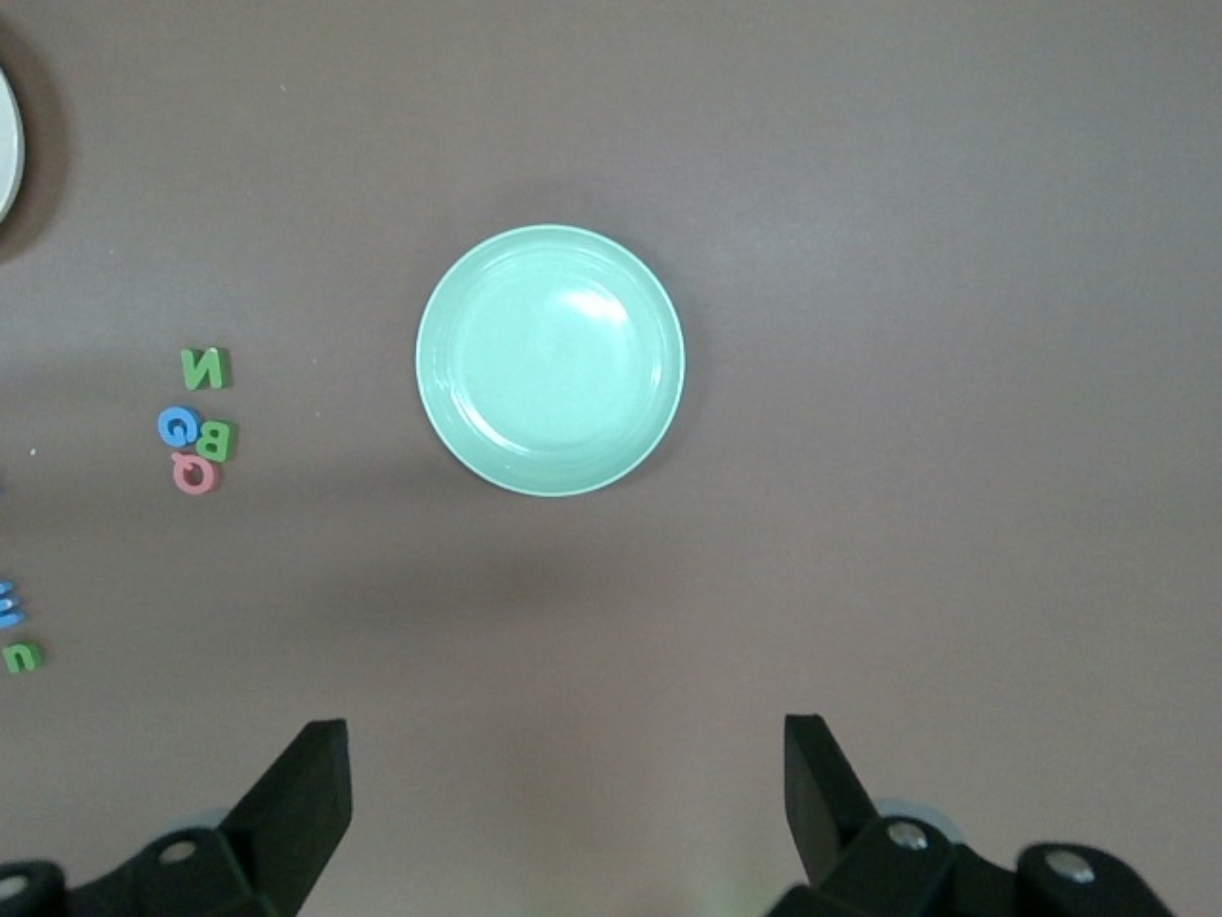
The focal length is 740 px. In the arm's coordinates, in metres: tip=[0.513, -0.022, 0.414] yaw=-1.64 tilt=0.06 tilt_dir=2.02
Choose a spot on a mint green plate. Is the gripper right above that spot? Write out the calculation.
Mint green plate: pixel (548, 344)
Going straight down, the gripper lands at: (624, 463)
Gap right in the image ≈ -0.057 m
Gap up in the image ≈ 0.088 m
Image right, in the arm's axes = (cos(yaw), sin(yaw)) = (cos(-1.64), sin(-1.64)) = (-0.069, -0.998)
Image up, in the arm's axes = (-sin(yaw), cos(yaw)) = (0.998, -0.069)
Move = gap right * image right + gap up * image up = -0.057 * (-0.069, -0.998) + 0.088 * (0.998, -0.069) = (0.092, 0.051) m
Goal = tip + move = (0.513, -0.022) + (0.092, 0.051) = (0.605, 0.029) m
Distance to move = sqrt(0.092^2 + 0.051^2) = 0.105 m
Lined up (within 0.02 m)? 0.105 >= 0.02, so no
